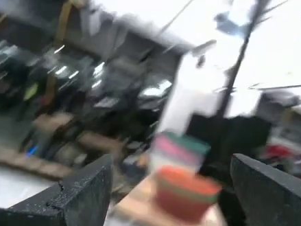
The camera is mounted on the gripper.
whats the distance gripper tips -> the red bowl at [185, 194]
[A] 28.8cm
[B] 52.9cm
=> A
